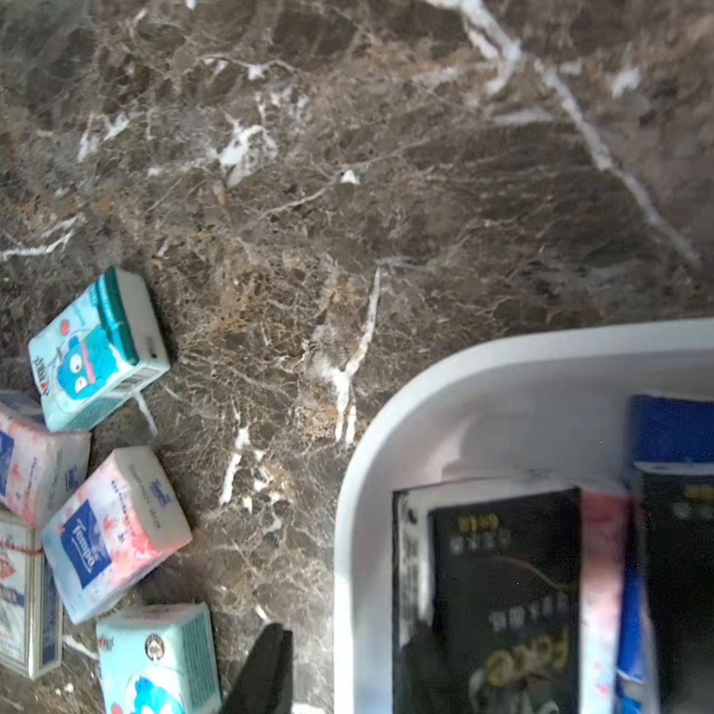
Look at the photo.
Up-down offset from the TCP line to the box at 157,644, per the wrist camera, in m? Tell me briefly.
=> That's 0.093 meters down, gripper frame.
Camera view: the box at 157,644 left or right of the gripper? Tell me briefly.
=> Going by the photo, left.
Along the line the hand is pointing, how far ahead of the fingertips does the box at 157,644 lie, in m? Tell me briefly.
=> I'd say 0.063 meters.
